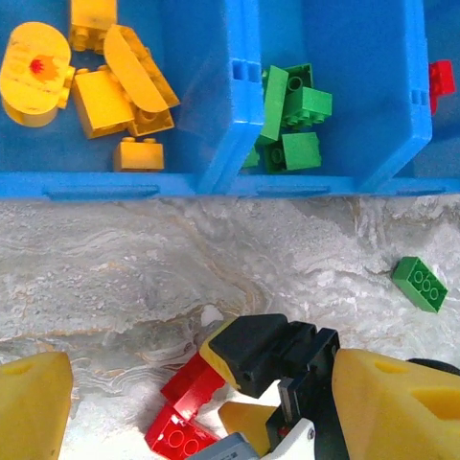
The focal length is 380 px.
> Counting pixel rows from the top of the image, which of the green lego at (419, 285) or the yellow brick at (134, 157) has the higher row index?
The green lego
> From the camera's view, which side of the green lego at (419, 285) should you push, left or right, to slide it away from the yellow brick at (134, 157)?
Left
> In a depth visualization where nearer surfaces are drawn brighter, which would appear brighter, the green lego at (419, 285) or the yellow brick at (134, 157)?
The yellow brick
> Turning the picture 90 degrees clockwise into portrait, which half would hold the green lego at (419, 285), the bottom or top?
Bottom
> To bring the yellow brick at (134, 157) toward the green brick at (307, 104), should the gripper drag it leftward in the image?
No
> Sorting items by how far they are from the camera, closest first, does the yellow brick at (134, 157) come after the green lego at (419, 285)?
No
